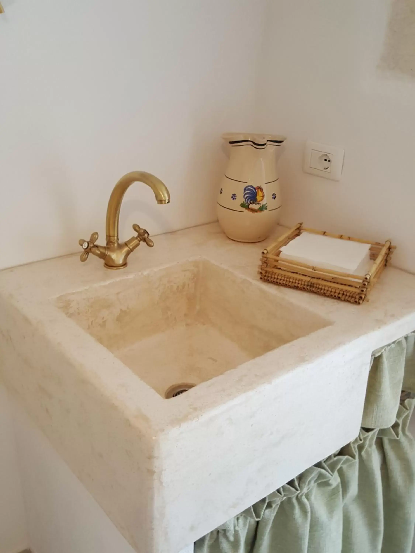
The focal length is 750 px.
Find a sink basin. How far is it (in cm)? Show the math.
Location: (186, 323)
Endpoints: (56, 303), (328, 323)
Size in pixels = sqrt((328 - 56)^2 + (323 - 303)^2) = 273 px
Real size ≈ 56.1 cm
Distance from the camera = focal length * real size / size in pixels = 750 * 56.1 / 273 = 154.1 cm
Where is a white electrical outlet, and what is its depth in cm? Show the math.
Location: (323, 160)
Endpoints: (304, 151), (342, 169)
Size in pixels = sqrt((342 - 304)^2 + (169 - 151)^2) = 42 px
Real size ≈ 9.2 cm
Distance from the camera = focal length * real size / size in pixels = 750 * 9.2 / 42 = 164.3 cm
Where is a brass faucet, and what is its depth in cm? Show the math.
Location: (114, 205)
Endpoints: (104, 266), (150, 173)
Size in pixels = sqrt((150 - 104)^2 + (266 - 173)^2) = 104 px
Real size ≈ 20.4 cm
Distance from the camera = focal length * real size / size in pixels = 750 * 20.4 / 104 = 147.1 cm
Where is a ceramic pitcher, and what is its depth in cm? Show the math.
Location: (250, 187)
Endpoints: (245, 241), (254, 135)
Size in pixels = sqrt((254 - 245)^2 + (241 - 135)^2) = 106 px
Real size ≈ 23.0 cm
Distance from the camera = focal length * real size / size in pixels = 750 * 23.0 / 106 = 162.7 cm
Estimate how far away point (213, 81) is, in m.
1.659
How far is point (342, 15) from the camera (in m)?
1.551
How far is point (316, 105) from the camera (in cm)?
164.7
